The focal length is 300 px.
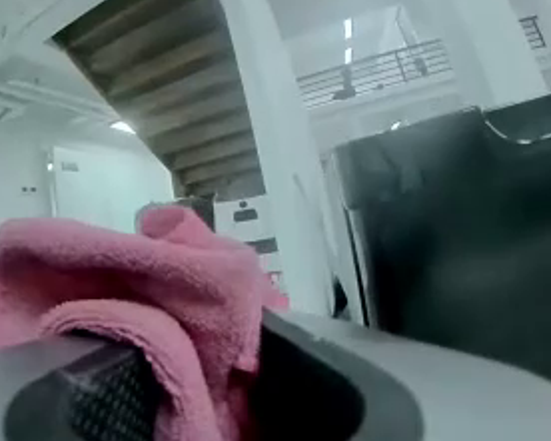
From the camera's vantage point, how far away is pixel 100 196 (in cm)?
364.4

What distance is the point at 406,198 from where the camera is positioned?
140 mm

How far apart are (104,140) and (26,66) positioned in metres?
2.041

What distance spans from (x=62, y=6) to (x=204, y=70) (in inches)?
47.26

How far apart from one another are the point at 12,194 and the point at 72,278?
3.503m

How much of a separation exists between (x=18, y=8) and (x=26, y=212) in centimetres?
211.5

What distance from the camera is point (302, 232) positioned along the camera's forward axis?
4.525 feet

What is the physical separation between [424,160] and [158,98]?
8.686 ft

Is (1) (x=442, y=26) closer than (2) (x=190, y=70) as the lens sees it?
Yes

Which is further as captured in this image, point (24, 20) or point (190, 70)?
point (190, 70)

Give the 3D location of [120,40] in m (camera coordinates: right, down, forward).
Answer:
(-1.150, -1.365, 1.839)

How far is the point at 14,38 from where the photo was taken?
1354 millimetres

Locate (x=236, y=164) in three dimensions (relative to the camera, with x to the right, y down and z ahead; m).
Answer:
(-0.399, -0.580, 3.108)

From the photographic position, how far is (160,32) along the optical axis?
73.15 inches

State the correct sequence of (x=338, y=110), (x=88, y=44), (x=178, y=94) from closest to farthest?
(x=88, y=44) → (x=178, y=94) → (x=338, y=110)

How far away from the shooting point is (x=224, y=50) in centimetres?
202.6

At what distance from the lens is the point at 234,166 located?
10.243 feet

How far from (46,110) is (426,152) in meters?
3.861

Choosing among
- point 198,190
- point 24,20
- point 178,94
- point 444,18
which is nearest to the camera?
point 444,18

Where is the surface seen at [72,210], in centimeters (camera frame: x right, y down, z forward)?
(-244.3, -5.0, 317.1)

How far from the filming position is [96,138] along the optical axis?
143.44 inches

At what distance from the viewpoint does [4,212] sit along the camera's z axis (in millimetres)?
2306
